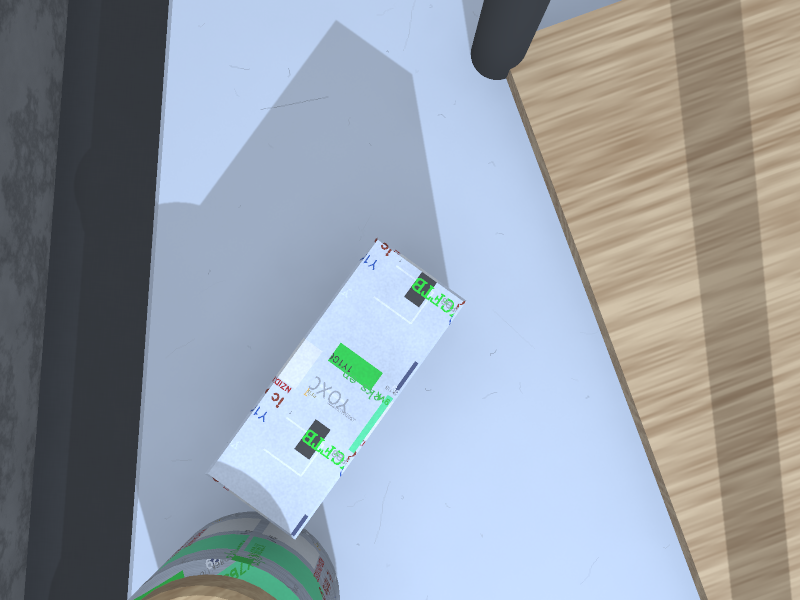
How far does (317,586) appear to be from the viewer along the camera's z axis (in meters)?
0.280

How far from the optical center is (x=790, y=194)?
1.055 ft

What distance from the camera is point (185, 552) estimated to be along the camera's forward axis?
27.2cm

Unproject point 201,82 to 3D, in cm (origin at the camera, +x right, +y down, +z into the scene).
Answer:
(-7.5, -8.2, 33.4)

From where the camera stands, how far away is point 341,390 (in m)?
0.262

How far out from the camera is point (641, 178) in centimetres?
32.2

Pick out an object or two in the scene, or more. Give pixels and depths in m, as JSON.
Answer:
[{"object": "box", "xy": [335, 387], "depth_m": 0.262}]

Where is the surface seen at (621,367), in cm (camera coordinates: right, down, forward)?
(8.0, 2.4, 31.9)

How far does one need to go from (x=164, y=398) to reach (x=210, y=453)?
2.7 centimetres

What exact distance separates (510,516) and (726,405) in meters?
0.088

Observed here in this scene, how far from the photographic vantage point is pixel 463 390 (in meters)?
0.330

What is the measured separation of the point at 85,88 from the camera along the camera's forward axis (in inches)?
37.89

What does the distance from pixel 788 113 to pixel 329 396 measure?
0.654 feet

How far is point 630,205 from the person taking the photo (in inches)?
12.65

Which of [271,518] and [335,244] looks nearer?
[271,518]

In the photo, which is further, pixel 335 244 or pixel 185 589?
pixel 335 244

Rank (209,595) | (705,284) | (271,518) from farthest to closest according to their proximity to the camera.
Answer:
(705,284)
(271,518)
(209,595)

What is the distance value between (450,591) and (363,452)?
6.1cm
